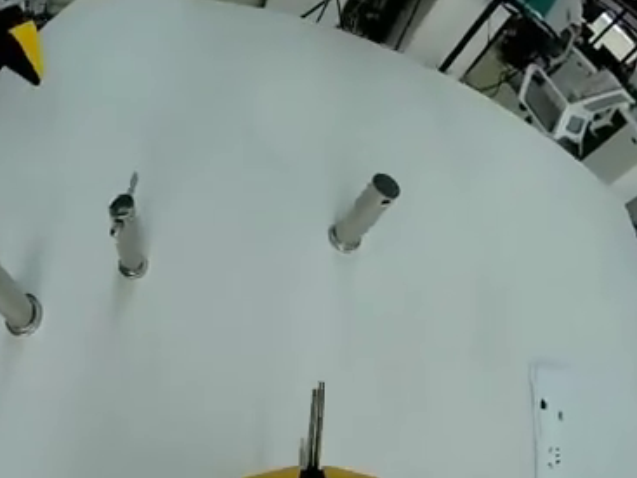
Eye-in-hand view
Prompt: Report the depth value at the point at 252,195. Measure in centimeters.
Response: 26.9 cm

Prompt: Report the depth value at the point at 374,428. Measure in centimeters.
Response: 21.1 cm

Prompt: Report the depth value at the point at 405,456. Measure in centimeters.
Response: 20.8 cm

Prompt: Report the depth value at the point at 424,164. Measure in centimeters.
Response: 37.0 cm

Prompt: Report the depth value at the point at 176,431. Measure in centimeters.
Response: 16.9 cm

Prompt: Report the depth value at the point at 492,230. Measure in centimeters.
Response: 36.2 cm

